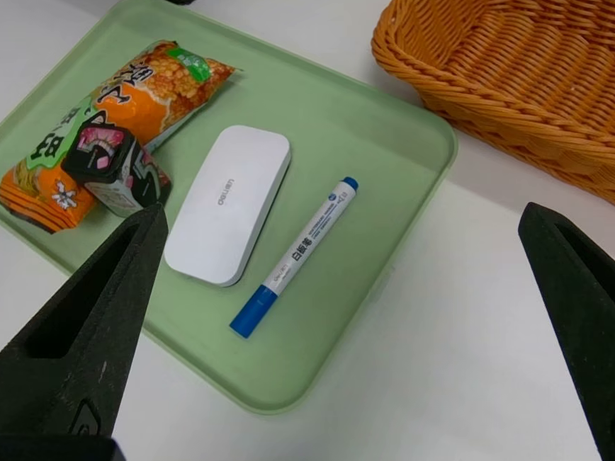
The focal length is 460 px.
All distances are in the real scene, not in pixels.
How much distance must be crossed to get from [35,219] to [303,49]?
277mm

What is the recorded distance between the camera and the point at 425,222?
354mm

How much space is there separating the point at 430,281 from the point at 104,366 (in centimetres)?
28.5

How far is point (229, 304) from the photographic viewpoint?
343 millimetres

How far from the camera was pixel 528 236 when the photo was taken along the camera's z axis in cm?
11.4

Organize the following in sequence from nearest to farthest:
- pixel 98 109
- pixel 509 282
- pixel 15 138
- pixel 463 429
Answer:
pixel 463 429 → pixel 509 282 → pixel 98 109 → pixel 15 138

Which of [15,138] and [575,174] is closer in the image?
[575,174]

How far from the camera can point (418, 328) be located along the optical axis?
322mm

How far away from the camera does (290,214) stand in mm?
367

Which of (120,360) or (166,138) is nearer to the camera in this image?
(120,360)

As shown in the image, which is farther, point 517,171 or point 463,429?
point 517,171

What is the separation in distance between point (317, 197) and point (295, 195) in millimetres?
18

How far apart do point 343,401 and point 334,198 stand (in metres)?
0.15

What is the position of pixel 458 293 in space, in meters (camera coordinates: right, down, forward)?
(0.107, 0.045, 0.329)

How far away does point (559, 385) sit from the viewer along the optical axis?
0.30m

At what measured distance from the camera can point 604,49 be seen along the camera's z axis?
381mm

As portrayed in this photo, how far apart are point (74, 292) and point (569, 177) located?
356mm

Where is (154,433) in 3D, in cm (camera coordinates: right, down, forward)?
(-10.7, 14.1, 31.4)

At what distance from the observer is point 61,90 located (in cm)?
45.3

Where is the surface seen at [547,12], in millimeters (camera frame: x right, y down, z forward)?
(204, -185, 393)

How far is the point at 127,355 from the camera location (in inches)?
3.50

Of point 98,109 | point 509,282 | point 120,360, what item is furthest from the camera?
point 98,109

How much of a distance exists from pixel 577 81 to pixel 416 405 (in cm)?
28.6
